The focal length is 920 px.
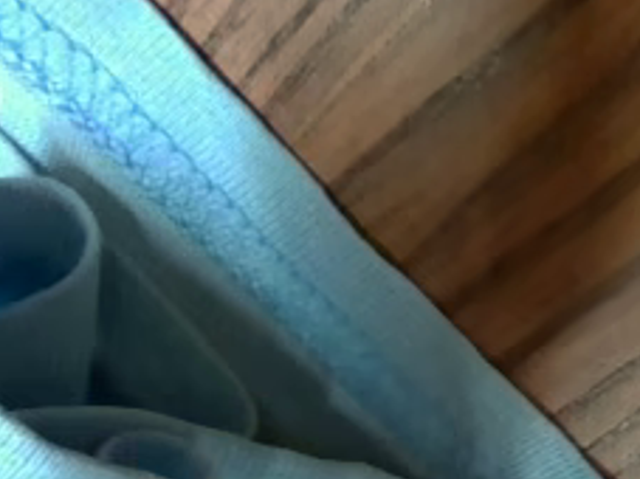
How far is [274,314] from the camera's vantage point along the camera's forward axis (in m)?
0.104

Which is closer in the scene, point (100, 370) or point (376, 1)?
point (376, 1)

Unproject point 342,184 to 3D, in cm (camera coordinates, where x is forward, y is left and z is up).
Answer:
(9.7, -0.3, 0.6)

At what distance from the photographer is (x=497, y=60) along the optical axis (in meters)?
0.088

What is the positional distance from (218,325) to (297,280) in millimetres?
11

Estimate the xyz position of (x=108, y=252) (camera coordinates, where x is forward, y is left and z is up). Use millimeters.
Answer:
(105, 22, -2)

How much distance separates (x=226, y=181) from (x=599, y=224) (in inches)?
1.54

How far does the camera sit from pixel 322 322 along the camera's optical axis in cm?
10.3

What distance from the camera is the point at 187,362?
107 mm

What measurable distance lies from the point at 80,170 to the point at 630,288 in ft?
0.195

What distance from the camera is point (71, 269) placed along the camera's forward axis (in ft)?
0.328

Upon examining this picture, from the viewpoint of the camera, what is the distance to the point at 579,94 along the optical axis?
0.087 meters

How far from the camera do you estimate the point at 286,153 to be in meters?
0.097

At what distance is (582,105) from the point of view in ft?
0.285

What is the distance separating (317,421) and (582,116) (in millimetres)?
47

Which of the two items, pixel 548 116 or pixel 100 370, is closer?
pixel 548 116

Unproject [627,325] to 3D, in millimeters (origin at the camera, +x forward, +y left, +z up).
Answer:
(95, -33, -9)

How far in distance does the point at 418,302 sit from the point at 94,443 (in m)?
0.035

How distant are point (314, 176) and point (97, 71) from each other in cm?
2.4

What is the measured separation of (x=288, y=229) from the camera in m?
0.100
